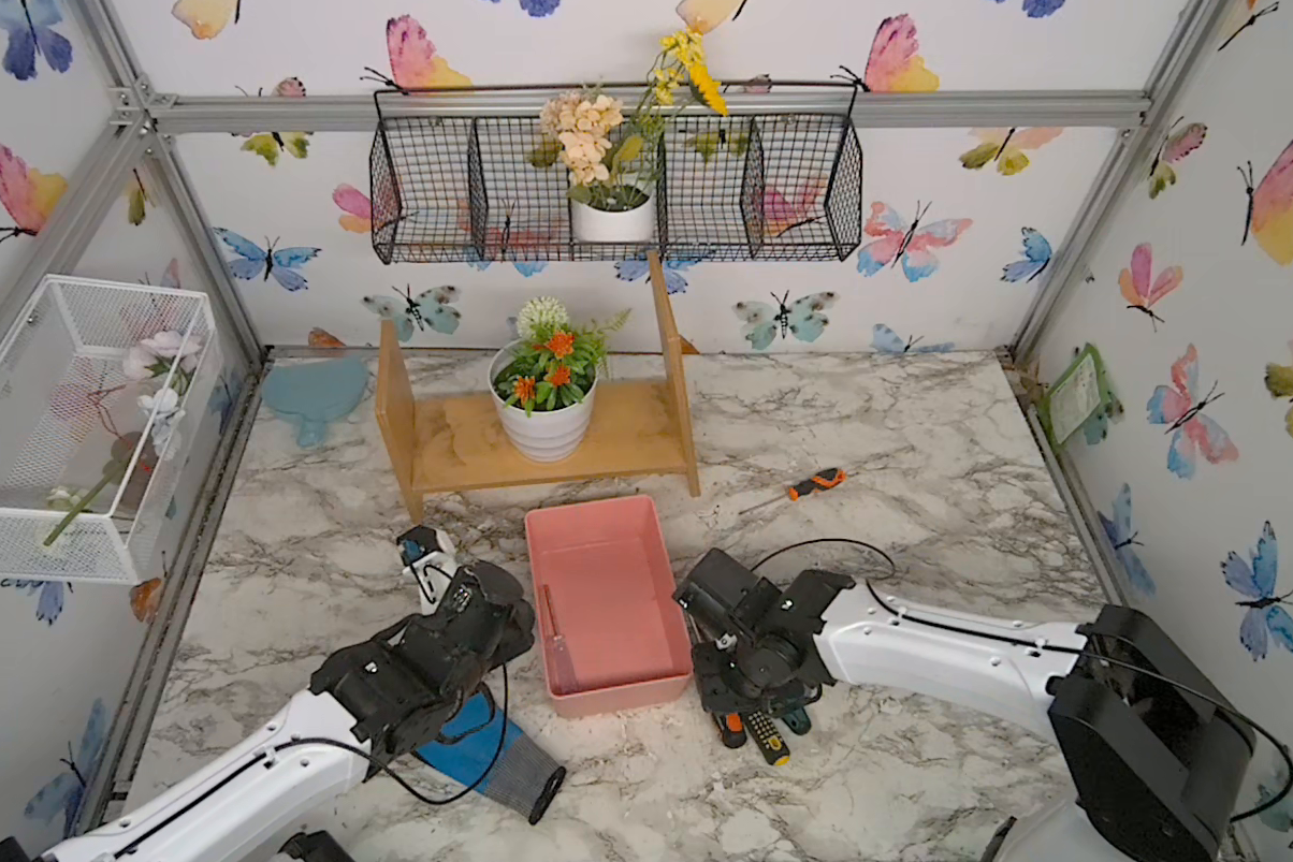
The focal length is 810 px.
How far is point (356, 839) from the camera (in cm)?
81.0
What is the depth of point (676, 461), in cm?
101.1
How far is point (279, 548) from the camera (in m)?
1.021
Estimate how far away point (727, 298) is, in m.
1.191
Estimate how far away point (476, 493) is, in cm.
107.6
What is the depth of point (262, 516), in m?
1.052
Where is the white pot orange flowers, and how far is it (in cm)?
(545, 379), 90.0 cm
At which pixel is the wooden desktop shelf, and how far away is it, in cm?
(445, 440), 103.5 cm
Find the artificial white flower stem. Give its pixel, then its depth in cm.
(160, 435), 71.0 cm
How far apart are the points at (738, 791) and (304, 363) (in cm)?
85.4
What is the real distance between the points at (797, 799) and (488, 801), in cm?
31.6
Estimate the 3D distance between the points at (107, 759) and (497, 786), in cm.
45.8
